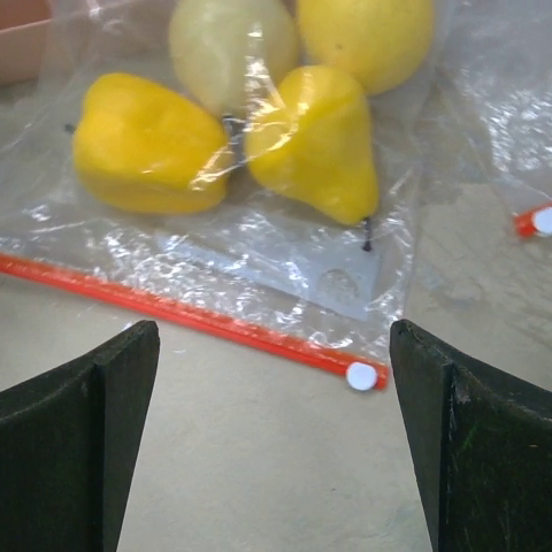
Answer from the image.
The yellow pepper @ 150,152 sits 242 millimeters from the camera.
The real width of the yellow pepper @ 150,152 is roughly 85 millimeters.
